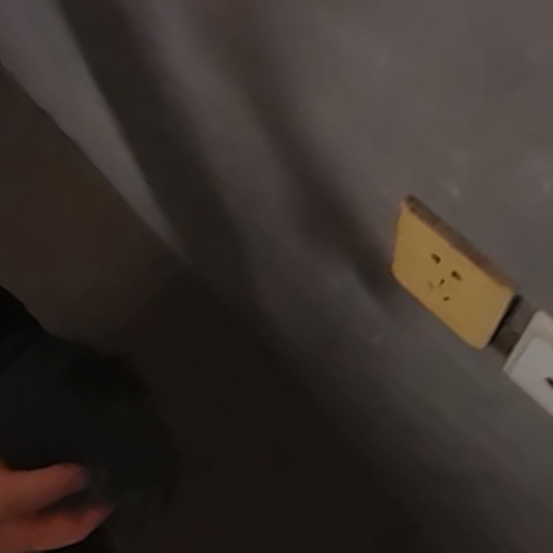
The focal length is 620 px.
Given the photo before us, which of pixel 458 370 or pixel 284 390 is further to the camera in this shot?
pixel 284 390

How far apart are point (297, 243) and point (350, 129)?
0.239 m

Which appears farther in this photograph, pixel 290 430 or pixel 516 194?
pixel 290 430

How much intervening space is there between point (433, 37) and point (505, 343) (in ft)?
0.707

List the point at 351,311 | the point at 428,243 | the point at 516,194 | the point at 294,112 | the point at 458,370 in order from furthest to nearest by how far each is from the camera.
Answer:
the point at 351,311, the point at 458,370, the point at 294,112, the point at 428,243, the point at 516,194

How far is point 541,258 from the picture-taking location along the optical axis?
1.004 feet

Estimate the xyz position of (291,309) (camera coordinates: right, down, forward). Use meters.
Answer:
(0.019, 0.042, 0.793)

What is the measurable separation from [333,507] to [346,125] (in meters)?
0.899

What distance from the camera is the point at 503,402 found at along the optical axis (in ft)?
1.487

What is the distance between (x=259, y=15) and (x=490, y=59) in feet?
0.605

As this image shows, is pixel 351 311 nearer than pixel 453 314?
No

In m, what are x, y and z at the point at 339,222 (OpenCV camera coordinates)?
(0.050, -0.042, 0.487)

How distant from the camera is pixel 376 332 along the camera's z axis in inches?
23.13

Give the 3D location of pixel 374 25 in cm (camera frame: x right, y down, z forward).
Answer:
(4.8, -12.2, 30.1)

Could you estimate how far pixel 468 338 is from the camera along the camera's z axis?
40.9cm

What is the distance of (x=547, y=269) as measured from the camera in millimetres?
307

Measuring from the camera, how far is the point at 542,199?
276 millimetres

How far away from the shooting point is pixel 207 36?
47.8 cm

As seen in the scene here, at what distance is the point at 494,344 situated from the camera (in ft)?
1.335

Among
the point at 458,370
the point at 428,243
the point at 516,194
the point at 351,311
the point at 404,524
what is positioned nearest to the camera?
the point at 516,194

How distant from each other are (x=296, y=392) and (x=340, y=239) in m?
0.722

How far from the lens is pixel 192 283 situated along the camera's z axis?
3.940ft

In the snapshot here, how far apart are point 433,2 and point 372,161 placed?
13.5cm
